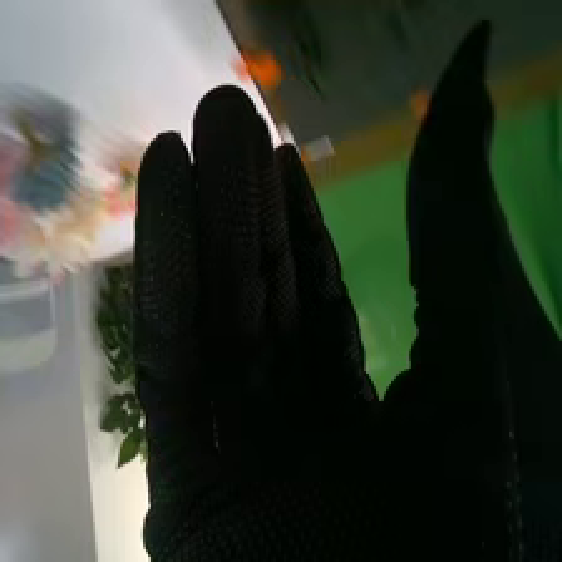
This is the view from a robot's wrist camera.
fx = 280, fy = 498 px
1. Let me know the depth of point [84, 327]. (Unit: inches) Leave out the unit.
101.8
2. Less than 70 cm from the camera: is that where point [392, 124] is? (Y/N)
Y
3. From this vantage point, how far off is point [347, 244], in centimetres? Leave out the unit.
42.9
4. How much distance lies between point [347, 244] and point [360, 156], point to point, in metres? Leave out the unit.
0.099
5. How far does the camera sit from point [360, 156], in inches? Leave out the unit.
13.6
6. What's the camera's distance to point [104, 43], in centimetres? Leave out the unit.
12.6
